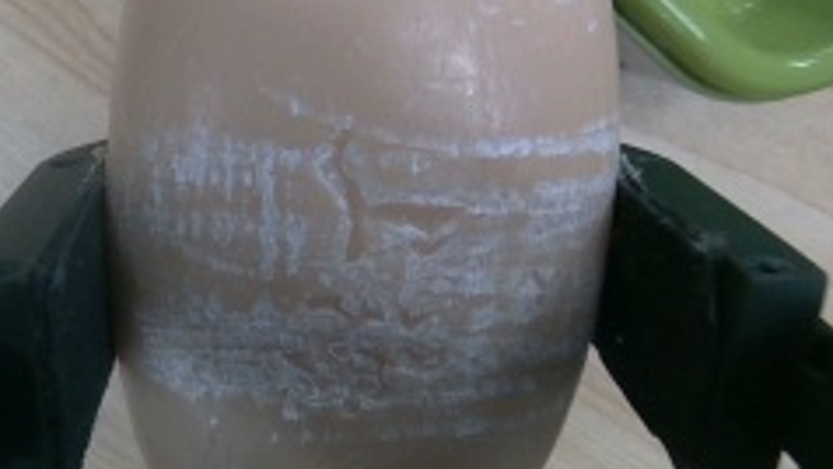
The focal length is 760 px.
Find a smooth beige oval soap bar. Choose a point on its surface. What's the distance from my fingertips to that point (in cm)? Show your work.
Where the fingertips would meet: pixel (366, 215), depth ≈ 11.2 cm
Smooth beige oval soap bar: pixel (362, 141), depth ≈ 6.6 cm
Forward = object depth − fingertip depth = 6.6 − 11.2 = -4.6 cm
Right of the fingertips ≈ -0.4 cm
Down from the fingertips ≈ -0.9 cm
Distance = √(forward² + right² + down²) = √((-4.6)² + (-0.4)² + (-0.9)²) = 4.7 cm
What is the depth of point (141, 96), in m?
0.07
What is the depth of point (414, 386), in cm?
7.3
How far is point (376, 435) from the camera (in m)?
0.07
